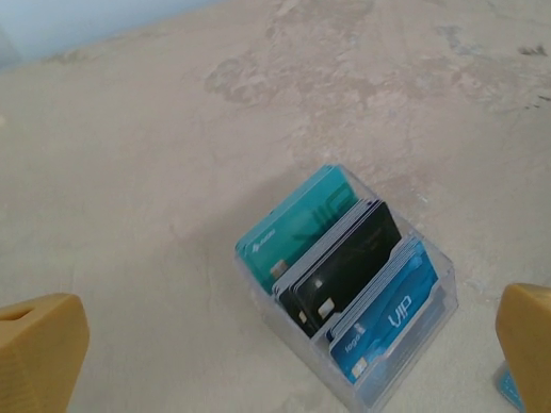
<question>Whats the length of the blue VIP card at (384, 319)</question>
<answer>89 mm</answer>
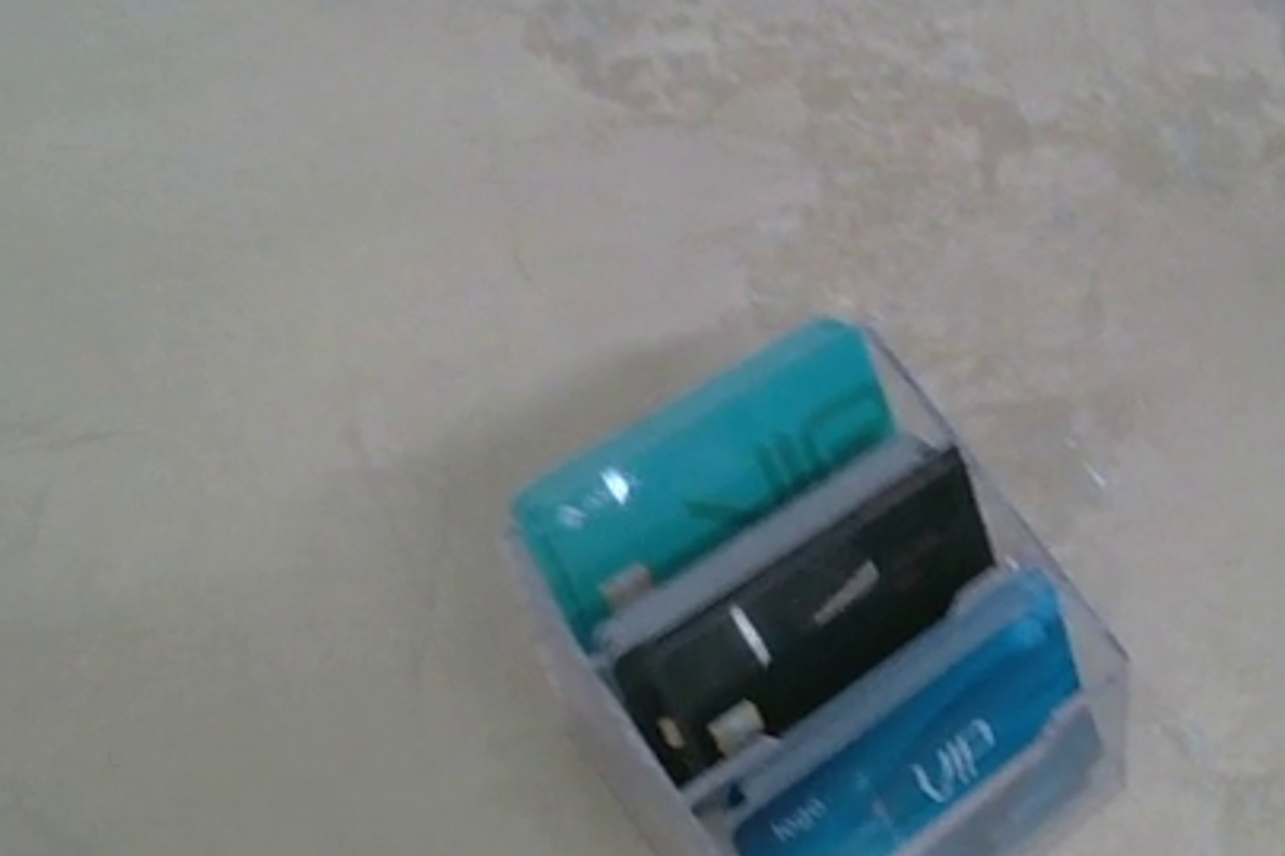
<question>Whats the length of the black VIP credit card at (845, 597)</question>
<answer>91 mm</answer>
